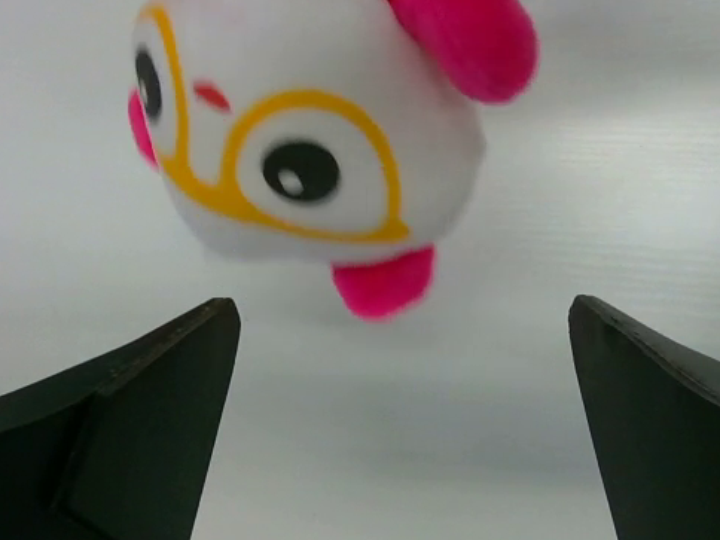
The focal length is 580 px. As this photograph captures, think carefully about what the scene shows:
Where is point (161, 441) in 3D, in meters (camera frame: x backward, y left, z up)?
(-0.109, 0.036, -0.031)

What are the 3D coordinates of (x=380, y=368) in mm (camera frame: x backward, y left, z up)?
(-359, -13, -60)

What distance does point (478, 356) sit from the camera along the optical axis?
0.342 m

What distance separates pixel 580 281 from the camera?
31.8cm

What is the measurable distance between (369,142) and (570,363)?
0.760 ft

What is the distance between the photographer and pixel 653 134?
292 millimetres

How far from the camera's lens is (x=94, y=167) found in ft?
1.247

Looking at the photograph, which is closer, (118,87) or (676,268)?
(676,268)

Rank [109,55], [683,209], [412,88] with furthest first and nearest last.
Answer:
1. [109,55]
2. [683,209]
3. [412,88]

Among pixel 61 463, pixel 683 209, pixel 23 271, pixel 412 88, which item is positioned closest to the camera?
pixel 61 463

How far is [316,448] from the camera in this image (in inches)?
15.04

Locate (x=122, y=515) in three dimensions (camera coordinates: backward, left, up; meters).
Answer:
(-0.095, 0.037, -0.038)

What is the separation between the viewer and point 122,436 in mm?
95

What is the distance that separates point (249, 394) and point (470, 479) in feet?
0.492

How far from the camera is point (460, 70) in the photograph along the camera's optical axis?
142 millimetres

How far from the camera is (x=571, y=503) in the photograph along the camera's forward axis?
34.7cm

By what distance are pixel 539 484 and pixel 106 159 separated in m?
0.337

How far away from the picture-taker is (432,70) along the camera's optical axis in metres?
0.149

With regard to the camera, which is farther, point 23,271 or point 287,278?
point 23,271

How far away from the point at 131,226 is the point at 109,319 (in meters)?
0.067

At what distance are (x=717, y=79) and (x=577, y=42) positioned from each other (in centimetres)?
7.3

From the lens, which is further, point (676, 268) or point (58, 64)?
point (58, 64)

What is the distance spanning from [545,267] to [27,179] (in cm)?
33.8
